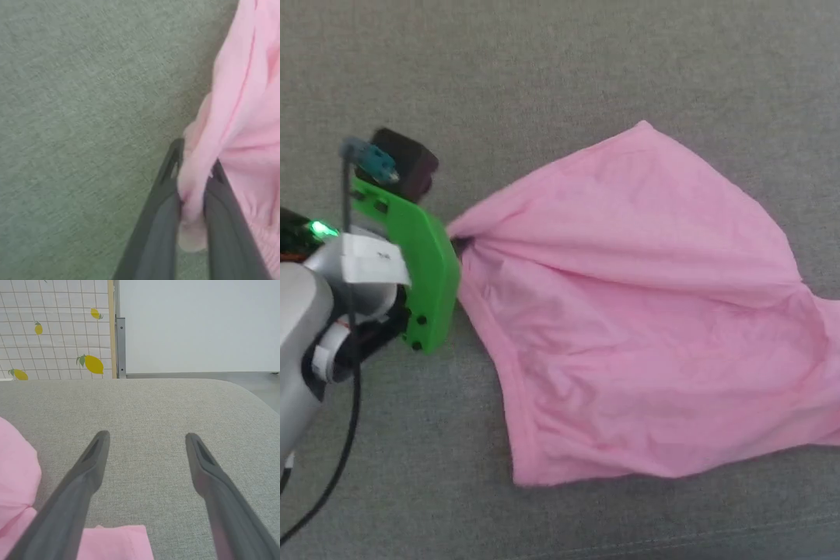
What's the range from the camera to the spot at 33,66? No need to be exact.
About 14 centimetres.
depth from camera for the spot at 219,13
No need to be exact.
Depth: 14 centimetres.
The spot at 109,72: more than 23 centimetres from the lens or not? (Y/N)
N
